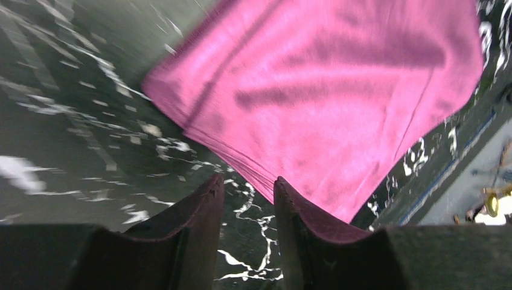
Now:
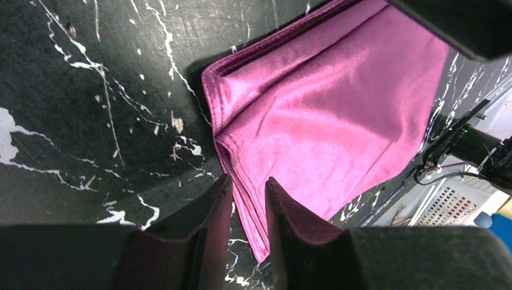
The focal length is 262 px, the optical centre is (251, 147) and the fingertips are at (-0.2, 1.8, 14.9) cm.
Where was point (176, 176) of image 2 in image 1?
[174, 173]
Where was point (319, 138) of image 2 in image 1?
[317, 96]
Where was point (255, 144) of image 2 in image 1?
[239, 126]
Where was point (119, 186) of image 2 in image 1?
[129, 191]
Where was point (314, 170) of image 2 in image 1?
[332, 130]
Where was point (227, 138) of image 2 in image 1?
[197, 132]
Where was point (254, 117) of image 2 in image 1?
[217, 103]
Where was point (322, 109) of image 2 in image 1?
[301, 66]
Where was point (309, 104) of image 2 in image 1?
[280, 67]
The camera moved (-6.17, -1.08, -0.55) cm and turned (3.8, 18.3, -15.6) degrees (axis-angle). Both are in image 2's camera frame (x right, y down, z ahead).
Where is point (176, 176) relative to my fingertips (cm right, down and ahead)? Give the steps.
In image 1: (174, 173)
Lens distortion: small
With the camera's turn undone = (174, 173) rotated by (-3.8, -18.3, 15.6) degrees = (62, 158)
Shift in x = 62 - 176 = -114 px
Pixels from centre = 62 - 251 = -189 px
Depth = (focal length · move right - pixels from centre · move ahead) / shift = (262 · (-6.17) - (-189) · (-0.55)) / (-114) = (-1616.54 - 103.95) / (-114) = -1720.49 / (-114) = 15.1 cm
Right of the camera = (x - centre x) · depth / focal length = (176 - 251) · 15.1 / 262 = -4.3 cm
Down from the camera = (y - centre y) · depth / focal length = (176 - 147) · 15.1 / 262 = 1.7 cm
From the fingertips = (right, down, depth) - fingertips = (-4.3, 1.7, 15.1) - (-0.2, 1.8, 14.9) = (-4.1, -0.1, 0.2) cm
If I closed now, would that point be between the fingertips? maybe
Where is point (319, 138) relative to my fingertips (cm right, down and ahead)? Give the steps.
In image 1: (317, 96)
Lens distortion: small
With the camera's turn undone = (317, 96) rotated by (-3.8, -18.3, 15.6) degrees = (241, 123)
Shift in x = 241 - 319 = -78 px
Pixels from centre = 241 - 251 = -10 px
Depth = (focal length · move right - pixels from centre · move ahead) / shift = (262 · (-6.17) - (-10) · (-0.55)) / (-78) = (-1616.54 - 5.5) / (-78) = -1622.04 / (-78) = 20.8 cm
Right of the camera = (x - centre x) · depth / focal length = (319 - 251) · 20.8 / 262 = 5.4 cm
Down from the camera = (y - centre y) · depth / focal length = (138 - 147) · 20.8 / 262 = -0.7 cm
From the fingertips = (right, down, depth) - fingertips = (5.4, -0.7, 20.8) - (-0.2, 1.8, 14.9) = (5.6, -2.5, 5.9) cm
If I closed now, would that point be between the fingertips? no
